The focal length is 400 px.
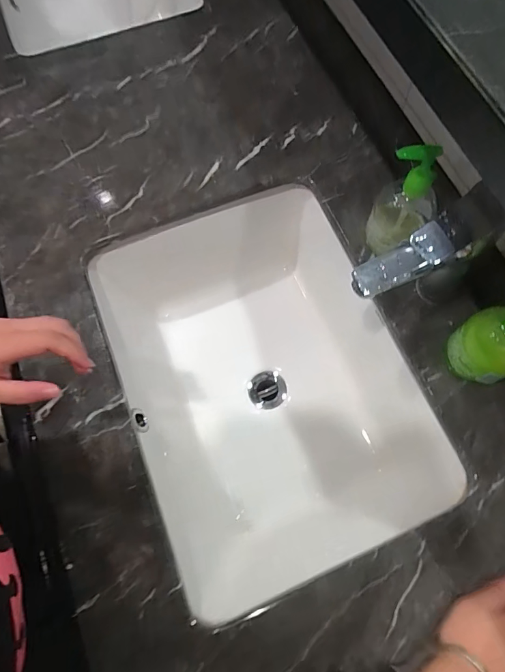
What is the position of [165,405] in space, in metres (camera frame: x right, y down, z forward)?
(-0.126, 0.104, 0.605)

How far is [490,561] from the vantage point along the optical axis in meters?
0.39

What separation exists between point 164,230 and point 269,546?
1.491ft

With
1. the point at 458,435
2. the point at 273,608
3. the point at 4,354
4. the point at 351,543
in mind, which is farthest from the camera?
the point at 351,543

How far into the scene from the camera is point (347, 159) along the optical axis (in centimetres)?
58.2

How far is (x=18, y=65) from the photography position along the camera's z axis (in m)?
0.65

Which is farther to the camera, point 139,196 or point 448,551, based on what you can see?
point 139,196

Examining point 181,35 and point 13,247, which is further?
point 181,35

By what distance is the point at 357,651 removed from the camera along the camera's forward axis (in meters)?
0.37

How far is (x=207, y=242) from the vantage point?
2.031 ft

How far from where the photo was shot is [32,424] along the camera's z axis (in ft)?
1.53

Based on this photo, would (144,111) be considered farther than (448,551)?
Yes

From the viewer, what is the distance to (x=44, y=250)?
54.4 cm

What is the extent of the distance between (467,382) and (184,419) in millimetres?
391

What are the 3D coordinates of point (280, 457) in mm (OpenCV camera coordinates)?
(45, 184, 606)

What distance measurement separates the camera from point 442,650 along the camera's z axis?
340mm

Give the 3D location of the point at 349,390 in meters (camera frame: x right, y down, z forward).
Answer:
(0.153, 0.085, 0.616)

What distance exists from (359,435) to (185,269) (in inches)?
14.44

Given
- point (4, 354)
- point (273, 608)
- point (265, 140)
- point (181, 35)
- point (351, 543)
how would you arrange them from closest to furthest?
1. point (4, 354)
2. point (273, 608)
3. point (351, 543)
4. point (265, 140)
5. point (181, 35)

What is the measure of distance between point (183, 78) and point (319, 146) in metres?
0.25

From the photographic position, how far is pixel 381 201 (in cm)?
50.1

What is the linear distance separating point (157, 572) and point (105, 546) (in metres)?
0.06

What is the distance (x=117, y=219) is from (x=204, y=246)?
0.13 metres
